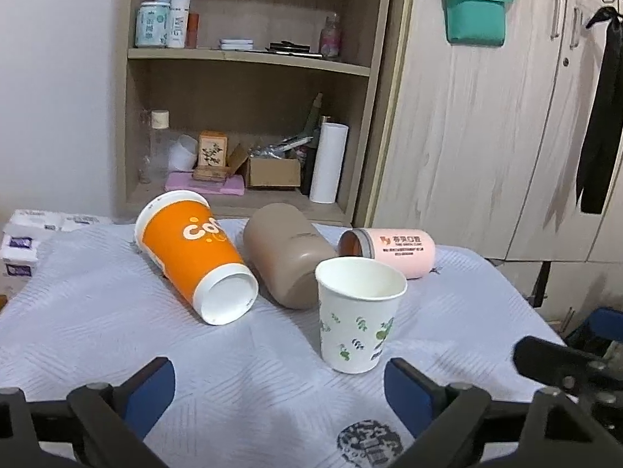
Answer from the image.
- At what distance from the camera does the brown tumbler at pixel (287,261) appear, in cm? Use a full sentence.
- The depth of the brown tumbler at pixel (287,261) is 37.1 cm.
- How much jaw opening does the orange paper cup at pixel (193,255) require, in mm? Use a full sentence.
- The orange paper cup at pixel (193,255) has a width of 68 mm.
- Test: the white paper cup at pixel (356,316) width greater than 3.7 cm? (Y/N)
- Y
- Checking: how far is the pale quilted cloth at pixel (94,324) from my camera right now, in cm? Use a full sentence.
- Along the camera's viewing axis, the pale quilted cloth at pixel (94,324) is 34.4 cm out.
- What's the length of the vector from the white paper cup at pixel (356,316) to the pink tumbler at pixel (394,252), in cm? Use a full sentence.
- The straight-line distance between the white paper cup at pixel (356,316) and the pink tumbler at pixel (394,252) is 16.8 cm.
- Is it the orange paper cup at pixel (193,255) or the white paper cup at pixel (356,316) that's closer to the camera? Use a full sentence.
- Comparing the orange paper cup at pixel (193,255) with the white paper cup at pixel (356,316), the nearer to the camera is the white paper cup.
